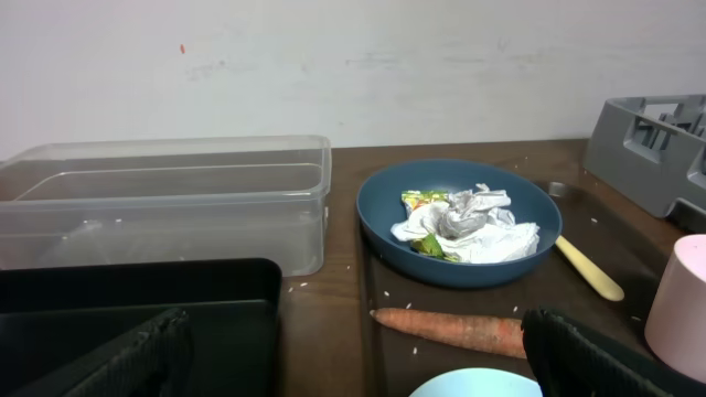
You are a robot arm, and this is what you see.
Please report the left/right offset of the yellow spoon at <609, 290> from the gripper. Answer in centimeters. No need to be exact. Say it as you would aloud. Right: twenty-three centimetres
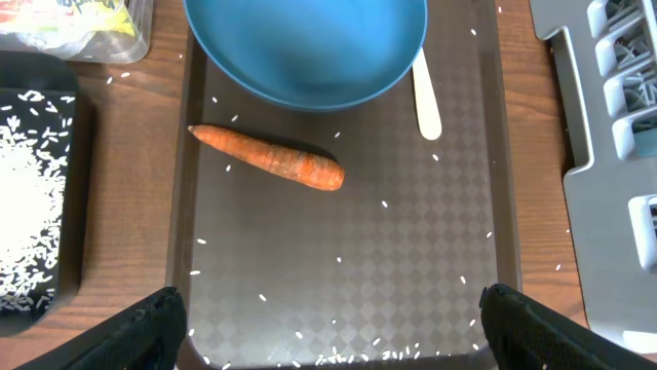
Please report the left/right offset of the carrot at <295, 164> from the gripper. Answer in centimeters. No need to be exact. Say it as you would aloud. Left: three centimetres
